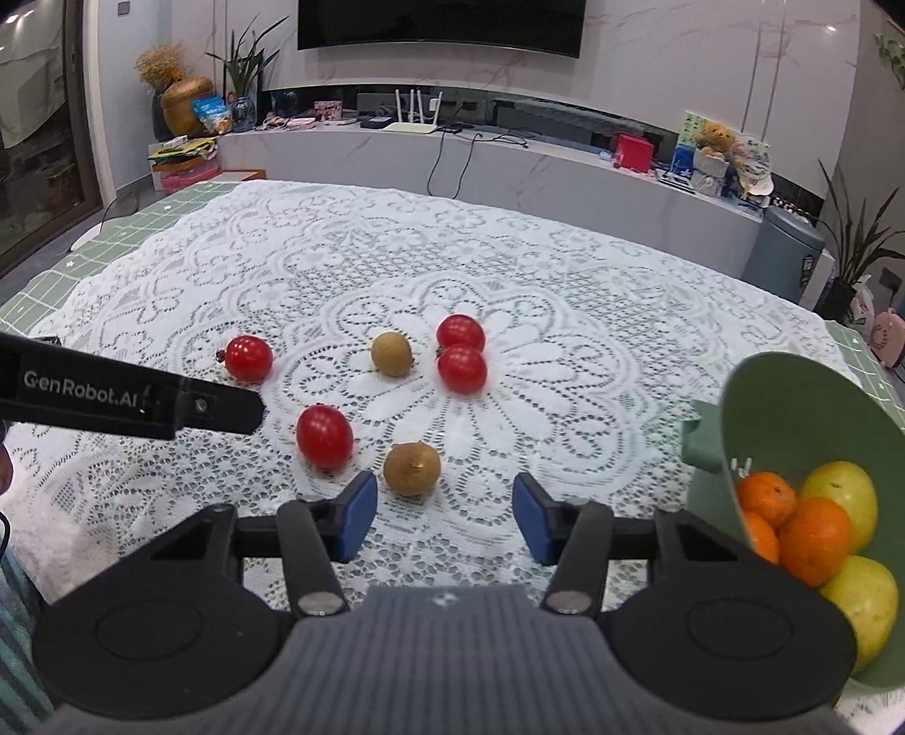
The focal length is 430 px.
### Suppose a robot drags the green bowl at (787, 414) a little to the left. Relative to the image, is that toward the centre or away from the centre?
Toward the centre

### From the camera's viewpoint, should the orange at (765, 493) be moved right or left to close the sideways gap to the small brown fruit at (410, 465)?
Left

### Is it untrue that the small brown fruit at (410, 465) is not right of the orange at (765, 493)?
No

